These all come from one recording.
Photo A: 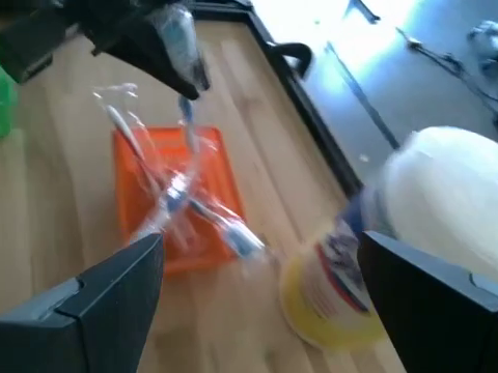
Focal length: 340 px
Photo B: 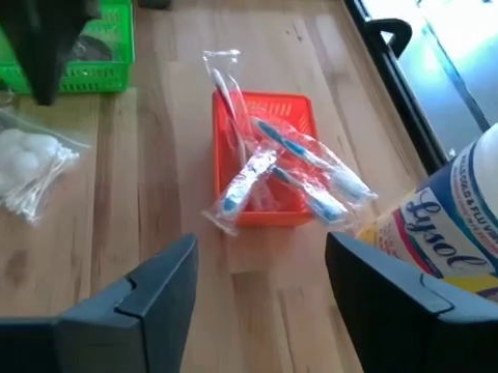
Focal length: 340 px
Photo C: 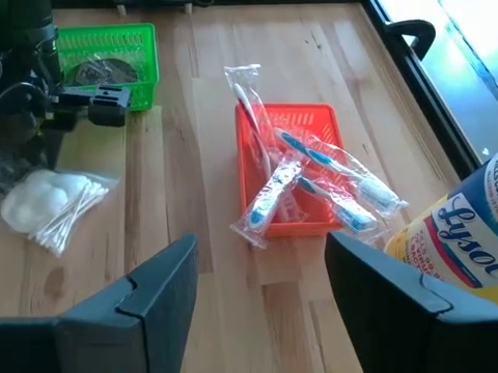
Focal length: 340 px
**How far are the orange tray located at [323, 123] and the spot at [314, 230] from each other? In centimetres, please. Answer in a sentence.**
As the crow flies, the orange tray located at [323, 123] to the spot at [314, 230] is 13.4 centimetres.

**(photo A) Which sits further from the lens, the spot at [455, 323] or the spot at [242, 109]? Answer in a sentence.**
Of the pair the spot at [242, 109] and the spot at [455, 323], the one farther out is the spot at [242, 109].

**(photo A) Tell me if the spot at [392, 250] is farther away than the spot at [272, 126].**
No

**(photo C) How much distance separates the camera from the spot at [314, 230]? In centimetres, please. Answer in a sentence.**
In camera coordinates, the spot at [314, 230] has a depth of 33.2 centimetres.

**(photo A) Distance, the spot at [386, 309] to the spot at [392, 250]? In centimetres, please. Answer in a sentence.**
The distance from the spot at [386, 309] to the spot at [392, 250] is 1.6 centimetres.

